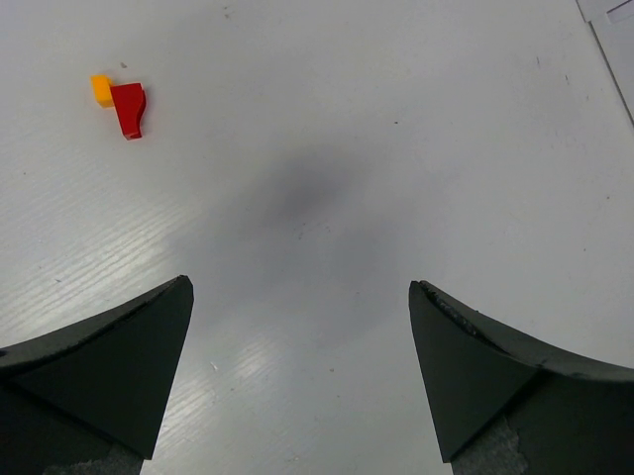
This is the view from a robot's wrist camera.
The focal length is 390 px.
The sideways direction that takes the gripper away from the orange lego at [100, 89] is right.
With the camera unmoved, the horizontal direction the red lego at [129, 107] must move in to be centred is right.
